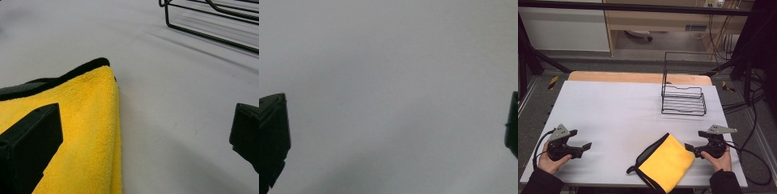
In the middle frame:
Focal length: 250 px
The point at x=430, y=77 appears at a camera distance of 195 mm.
From the viewpoint of this photo, the point at x=355, y=83 is 183 mm away.
The image puts the point at x=260, y=55 at a depth of 188 mm.
The point at x=310, y=102 has a depth from the camera of 169 mm.
A straight line from the point at x=478, y=184 to the point at x=310, y=102 would be 116 mm long.
The scene depth at the point at x=478, y=184 is 150 mm.
The straight-line distance between the point at x=260, y=55 and the point at x=430, y=77 is 133 mm.
